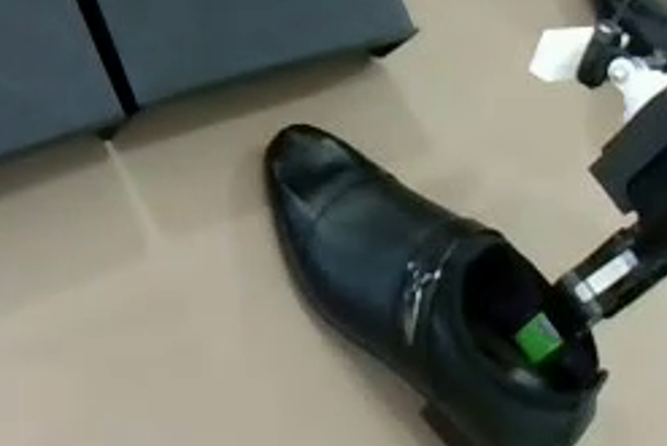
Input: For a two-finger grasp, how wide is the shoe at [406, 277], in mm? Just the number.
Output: 98
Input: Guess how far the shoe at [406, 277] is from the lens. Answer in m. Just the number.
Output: 0.535
